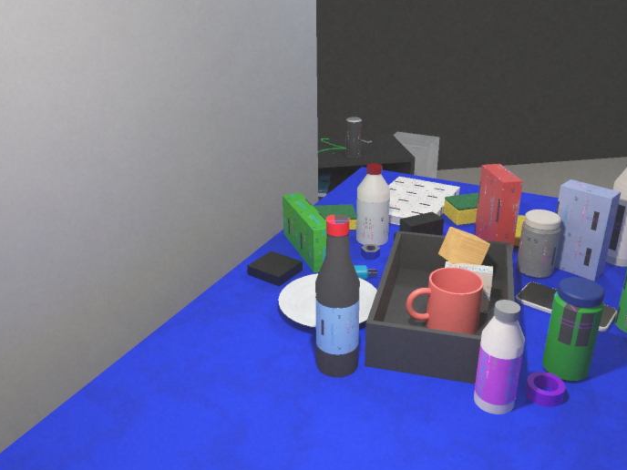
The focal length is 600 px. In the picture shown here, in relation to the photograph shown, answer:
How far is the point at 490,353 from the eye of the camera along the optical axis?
738 millimetres

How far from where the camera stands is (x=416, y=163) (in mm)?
2781

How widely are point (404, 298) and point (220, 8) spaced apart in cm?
66.0

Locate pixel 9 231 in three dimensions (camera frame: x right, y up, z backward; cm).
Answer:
(-42.4, 0.5, -84.0)

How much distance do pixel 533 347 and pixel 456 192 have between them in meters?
0.57

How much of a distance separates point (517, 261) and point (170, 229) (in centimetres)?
65.6

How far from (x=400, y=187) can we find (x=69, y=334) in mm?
801

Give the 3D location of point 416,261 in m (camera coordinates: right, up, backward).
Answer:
(0.190, -0.049, -1.093)

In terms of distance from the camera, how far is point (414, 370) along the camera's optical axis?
84.0 cm

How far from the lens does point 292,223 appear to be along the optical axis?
1180 mm

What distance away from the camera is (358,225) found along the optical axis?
1196 millimetres

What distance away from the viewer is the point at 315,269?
1099 millimetres

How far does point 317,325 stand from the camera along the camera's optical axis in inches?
32.40

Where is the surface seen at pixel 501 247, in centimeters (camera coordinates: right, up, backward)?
(32.8, -2.2, -103.6)

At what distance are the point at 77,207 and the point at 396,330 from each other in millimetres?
528

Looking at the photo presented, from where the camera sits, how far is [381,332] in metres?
0.83

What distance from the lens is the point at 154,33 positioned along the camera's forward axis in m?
1.01
